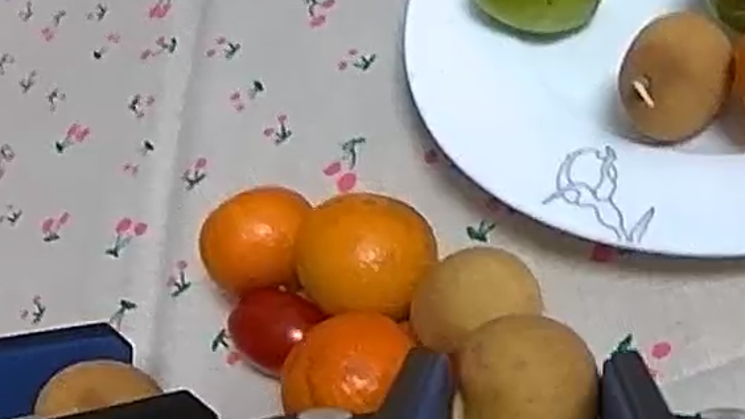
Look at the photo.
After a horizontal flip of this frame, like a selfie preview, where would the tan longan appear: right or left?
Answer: Left
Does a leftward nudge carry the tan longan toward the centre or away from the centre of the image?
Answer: Toward the centre
